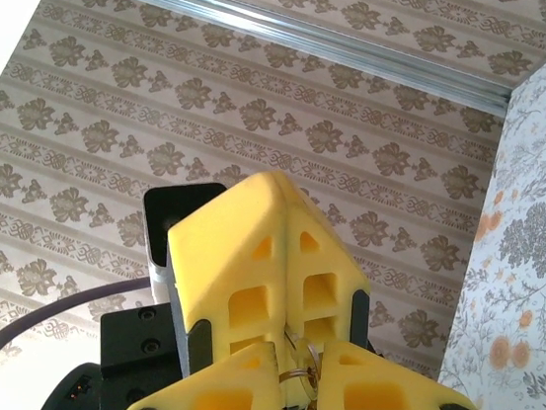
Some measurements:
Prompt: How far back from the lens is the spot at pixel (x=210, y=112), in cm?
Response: About 76.1 cm from the camera.

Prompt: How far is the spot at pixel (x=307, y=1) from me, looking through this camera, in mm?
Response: 698 mm.

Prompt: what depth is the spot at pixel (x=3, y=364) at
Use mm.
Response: It's 688 mm away.

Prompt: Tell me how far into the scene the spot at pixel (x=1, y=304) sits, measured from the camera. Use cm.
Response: Looks like 70.4 cm.

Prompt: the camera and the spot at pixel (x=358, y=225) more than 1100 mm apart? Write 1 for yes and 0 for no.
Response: 0

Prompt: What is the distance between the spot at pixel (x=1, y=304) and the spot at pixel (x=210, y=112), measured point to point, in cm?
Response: They're about 51.5 cm apart.

